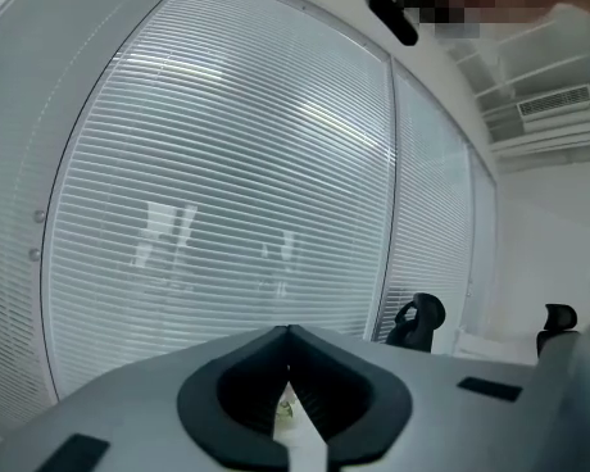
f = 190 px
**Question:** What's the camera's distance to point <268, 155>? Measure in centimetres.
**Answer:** 51.3

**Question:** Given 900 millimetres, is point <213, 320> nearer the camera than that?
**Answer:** yes

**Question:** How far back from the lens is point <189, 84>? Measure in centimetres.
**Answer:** 40.8

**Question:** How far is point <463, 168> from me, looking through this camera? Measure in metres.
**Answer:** 1.177

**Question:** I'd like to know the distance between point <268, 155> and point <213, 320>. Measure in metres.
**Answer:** 0.461

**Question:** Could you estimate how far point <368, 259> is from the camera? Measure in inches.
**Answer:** 26.7

